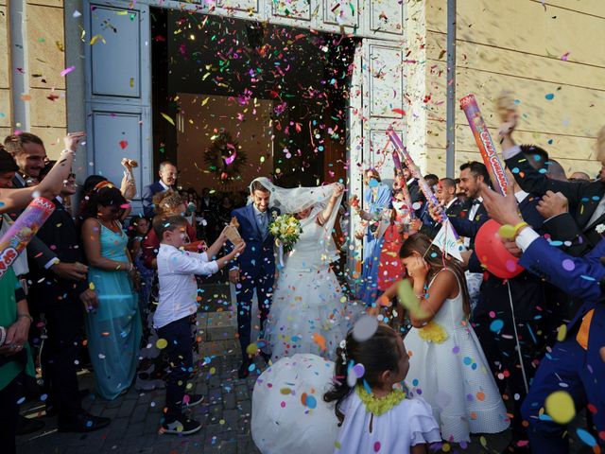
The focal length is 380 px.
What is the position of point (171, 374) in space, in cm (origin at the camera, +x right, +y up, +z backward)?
(-101, -113, -296)

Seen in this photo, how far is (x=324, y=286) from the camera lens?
176 inches

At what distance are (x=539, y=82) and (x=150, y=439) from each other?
8453 mm

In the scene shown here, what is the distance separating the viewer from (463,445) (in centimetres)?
263

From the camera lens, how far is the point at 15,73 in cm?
474

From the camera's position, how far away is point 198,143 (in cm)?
1433

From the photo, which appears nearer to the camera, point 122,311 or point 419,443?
point 419,443

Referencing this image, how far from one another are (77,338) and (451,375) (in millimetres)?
3048

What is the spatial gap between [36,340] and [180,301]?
4.39 feet

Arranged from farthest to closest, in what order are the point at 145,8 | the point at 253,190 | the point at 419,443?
the point at 145,8 → the point at 253,190 → the point at 419,443

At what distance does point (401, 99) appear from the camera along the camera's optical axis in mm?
6875

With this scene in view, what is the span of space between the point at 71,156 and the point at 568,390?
296cm

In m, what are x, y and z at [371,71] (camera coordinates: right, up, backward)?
(1.20, 2.72, -6.71)

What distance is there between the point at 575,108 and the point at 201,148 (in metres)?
11.4

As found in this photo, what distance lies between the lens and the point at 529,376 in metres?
2.73

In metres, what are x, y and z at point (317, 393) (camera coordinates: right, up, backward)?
(0.10, -1.09, -2.50)

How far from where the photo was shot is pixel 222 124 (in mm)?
14984

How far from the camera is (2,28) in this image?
464 cm

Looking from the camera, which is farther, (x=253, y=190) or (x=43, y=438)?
(x=253, y=190)

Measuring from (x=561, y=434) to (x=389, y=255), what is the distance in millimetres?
3375

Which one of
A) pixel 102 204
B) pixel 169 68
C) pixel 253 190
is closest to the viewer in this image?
pixel 102 204

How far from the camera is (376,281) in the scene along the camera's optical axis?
19.3 ft
